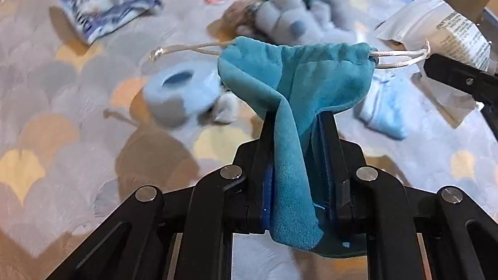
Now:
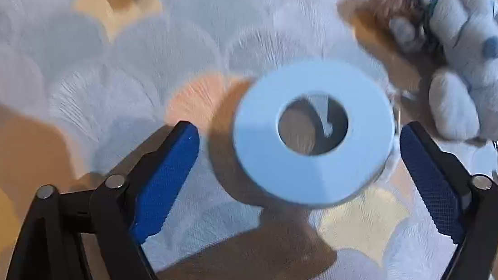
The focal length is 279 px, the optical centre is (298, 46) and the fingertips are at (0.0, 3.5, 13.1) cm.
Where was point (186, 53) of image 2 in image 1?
[118, 70]
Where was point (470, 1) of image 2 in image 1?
[281, 2]
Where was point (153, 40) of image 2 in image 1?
[101, 67]
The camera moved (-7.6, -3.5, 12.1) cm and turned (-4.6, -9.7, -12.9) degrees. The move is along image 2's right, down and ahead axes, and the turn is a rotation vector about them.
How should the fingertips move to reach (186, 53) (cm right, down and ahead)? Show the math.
Same point in image 1: (118, 70)
Lens distortion: too large to triangulate
Estimated depth: about 14.2 cm
Right of the camera: about -6.1 cm
Down from the camera: about 0.4 cm
Offset = (right, down, depth) - fingertips = (-6.1, 0.4, 14.2) - (0.0, 3.5, 13.1) = (-6.1, -3.1, 1.1) cm
Is that point where the fingertips would close? no
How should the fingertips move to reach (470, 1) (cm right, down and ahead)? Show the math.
Same point in image 1: (281, 2)
Lens distortion: too large to triangulate
Estimated depth: about 16.5 cm
Right of the camera: about 11.9 cm
Down from the camera: about -3.2 cm
Offset = (right, down, depth) - fingertips = (11.9, -3.2, 16.5) - (0.0, 3.5, 13.1) = (11.9, -6.7, 3.4) cm
Is that point where the fingertips would close? no
